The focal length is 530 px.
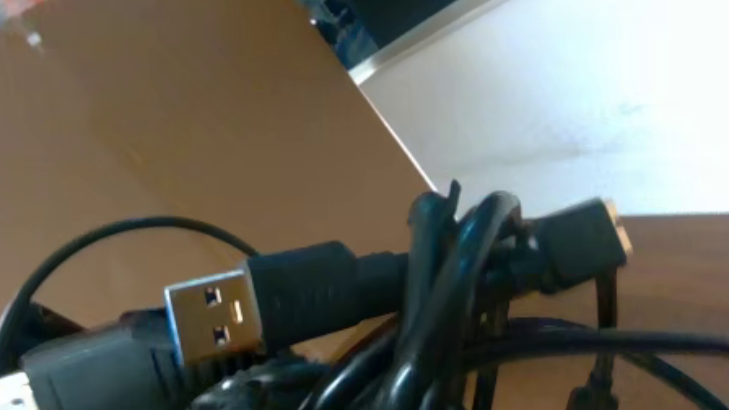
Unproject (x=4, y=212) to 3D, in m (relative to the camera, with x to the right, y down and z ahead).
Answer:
(-0.553, 0.011, 0.791)

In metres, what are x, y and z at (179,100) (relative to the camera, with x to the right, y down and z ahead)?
(-0.324, -0.183, 0.925)

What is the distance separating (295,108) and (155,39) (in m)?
0.273

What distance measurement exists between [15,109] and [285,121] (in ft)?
1.451

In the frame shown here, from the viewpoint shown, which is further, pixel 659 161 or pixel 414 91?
pixel 414 91

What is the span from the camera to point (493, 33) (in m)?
0.745

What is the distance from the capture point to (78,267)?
0.834 m

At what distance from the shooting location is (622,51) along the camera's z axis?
0.624 metres

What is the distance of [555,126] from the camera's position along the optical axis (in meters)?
0.777

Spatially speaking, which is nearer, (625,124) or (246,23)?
(625,124)

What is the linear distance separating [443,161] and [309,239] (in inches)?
12.00

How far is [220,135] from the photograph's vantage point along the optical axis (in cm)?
95.4

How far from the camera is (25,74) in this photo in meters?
0.817

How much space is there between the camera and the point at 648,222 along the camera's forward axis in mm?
748

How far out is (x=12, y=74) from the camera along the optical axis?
80.8cm

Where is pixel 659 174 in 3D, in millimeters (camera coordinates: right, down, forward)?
(389, -39, 704)

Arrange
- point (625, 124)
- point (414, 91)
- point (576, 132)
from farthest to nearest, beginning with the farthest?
point (414, 91) → point (576, 132) → point (625, 124)

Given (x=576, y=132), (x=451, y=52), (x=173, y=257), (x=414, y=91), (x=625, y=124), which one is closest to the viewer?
(x=625, y=124)

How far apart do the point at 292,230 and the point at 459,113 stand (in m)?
0.375

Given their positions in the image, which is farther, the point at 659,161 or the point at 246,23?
the point at 246,23

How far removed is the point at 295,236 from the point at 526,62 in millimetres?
514

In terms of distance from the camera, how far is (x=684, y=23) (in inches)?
21.83

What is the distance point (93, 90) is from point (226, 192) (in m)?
0.273
